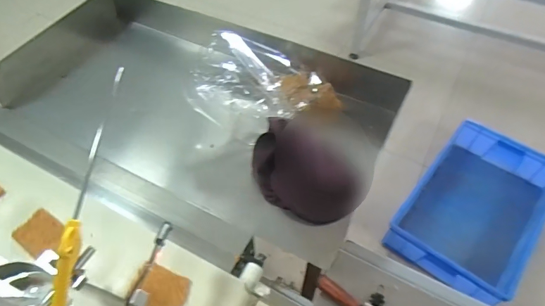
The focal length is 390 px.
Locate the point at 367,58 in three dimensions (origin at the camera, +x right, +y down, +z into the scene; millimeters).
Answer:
(505, -501, 2116)

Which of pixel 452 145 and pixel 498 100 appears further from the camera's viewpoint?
pixel 498 100

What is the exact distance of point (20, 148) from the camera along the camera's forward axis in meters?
0.789

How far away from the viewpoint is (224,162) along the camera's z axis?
2.667 feet

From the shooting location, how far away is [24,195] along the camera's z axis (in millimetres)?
719

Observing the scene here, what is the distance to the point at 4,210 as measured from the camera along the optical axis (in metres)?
0.700

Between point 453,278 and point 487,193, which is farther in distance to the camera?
point 487,193

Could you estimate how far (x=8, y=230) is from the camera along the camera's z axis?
67.4 centimetres

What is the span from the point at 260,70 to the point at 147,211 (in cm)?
33.9

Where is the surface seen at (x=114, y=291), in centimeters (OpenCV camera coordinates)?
(-25.4, 22.3, 62.0)

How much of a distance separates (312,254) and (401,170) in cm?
124.9

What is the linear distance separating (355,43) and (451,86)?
0.534 m

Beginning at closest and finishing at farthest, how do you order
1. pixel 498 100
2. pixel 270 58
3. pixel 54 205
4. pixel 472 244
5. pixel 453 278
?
1. pixel 54 205
2. pixel 270 58
3. pixel 453 278
4. pixel 472 244
5. pixel 498 100

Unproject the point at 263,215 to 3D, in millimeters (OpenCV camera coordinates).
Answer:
(-16, 111, 698)

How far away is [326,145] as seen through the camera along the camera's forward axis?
0.698m

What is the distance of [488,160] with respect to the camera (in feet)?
5.253

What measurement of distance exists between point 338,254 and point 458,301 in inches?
7.37

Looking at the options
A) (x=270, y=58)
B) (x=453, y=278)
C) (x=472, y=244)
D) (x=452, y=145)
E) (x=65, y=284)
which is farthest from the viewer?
(x=452, y=145)

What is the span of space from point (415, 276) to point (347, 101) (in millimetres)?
389

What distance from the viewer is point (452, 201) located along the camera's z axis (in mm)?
1583

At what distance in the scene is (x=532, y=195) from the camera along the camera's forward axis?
1541mm

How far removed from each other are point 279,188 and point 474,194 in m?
1.174

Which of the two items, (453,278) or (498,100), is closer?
(453,278)
